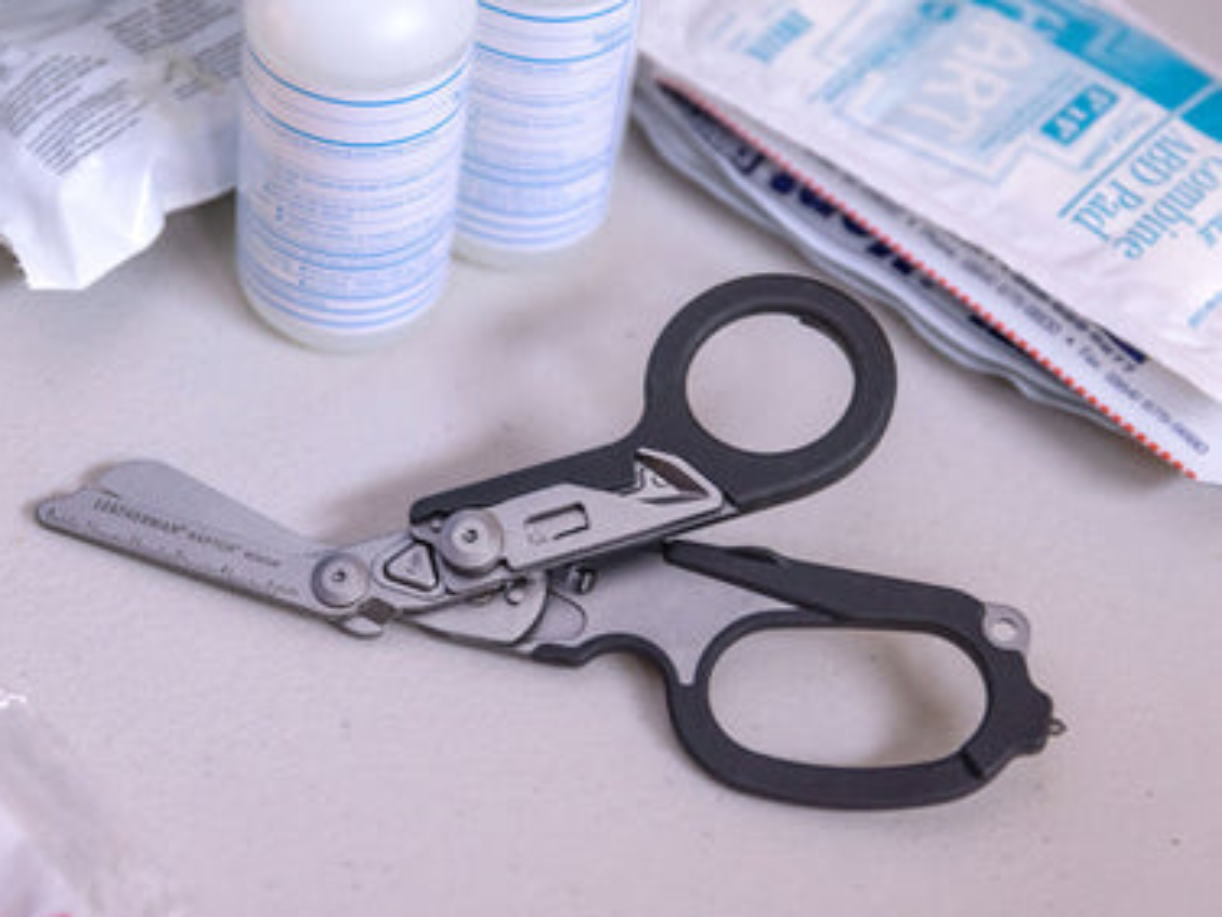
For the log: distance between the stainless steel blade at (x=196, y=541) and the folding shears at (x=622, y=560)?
0.076 metres.
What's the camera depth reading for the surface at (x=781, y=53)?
0.579 metres.
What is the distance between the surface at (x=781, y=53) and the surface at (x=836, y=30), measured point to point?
0.014 metres.
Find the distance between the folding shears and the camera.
0.508 metres.
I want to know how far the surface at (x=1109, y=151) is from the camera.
0.564 metres.
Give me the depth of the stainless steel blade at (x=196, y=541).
0.506 metres.
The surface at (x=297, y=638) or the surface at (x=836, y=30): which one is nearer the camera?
The surface at (x=297, y=638).
